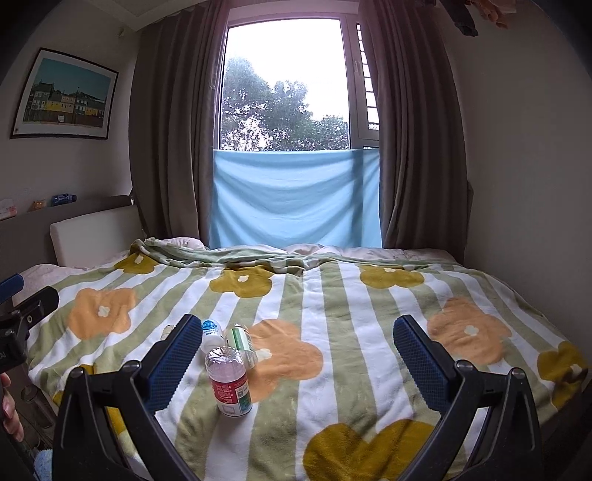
estimated depth of the surface at column 204, row 178 (centimetres)	119.6
estimated depth of the surface at column 166, row 167 (centimetres)	111.8
estimated depth of the surface at column 312, row 253 (centimetres)	109.5
estimated depth of the surface at column 414, row 199 (centimetres)	114.2
estimated depth of the surface at column 279, row 274 (centimetres)	89.4
estimated depth of the surface at column 407, row 174 (centimetres)	108.0
the surface at column 252, row 312 distance to camera (centimetres)	66.2
